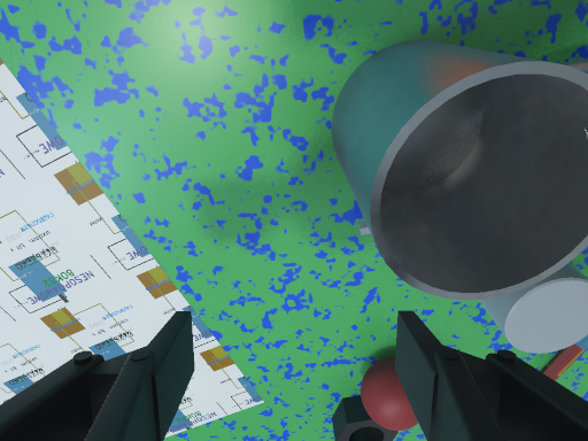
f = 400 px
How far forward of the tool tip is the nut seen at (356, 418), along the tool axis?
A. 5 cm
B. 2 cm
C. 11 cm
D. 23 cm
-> C. 11 cm
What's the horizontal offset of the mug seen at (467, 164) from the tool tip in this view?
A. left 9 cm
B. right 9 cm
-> B. right 9 cm
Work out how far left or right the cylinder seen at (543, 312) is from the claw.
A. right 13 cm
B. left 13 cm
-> A. right 13 cm
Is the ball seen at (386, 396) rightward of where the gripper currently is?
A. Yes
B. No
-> A. Yes
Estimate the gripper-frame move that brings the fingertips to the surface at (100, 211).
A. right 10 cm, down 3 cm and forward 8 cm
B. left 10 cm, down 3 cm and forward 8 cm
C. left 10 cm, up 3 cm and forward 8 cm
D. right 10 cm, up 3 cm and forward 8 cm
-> C. left 10 cm, up 3 cm and forward 8 cm
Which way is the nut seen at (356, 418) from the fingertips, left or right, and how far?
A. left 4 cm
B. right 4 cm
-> B. right 4 cm
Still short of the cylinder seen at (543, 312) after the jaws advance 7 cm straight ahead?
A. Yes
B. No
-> B. No
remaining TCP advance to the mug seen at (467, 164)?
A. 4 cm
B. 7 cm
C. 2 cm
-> B. 7 cm
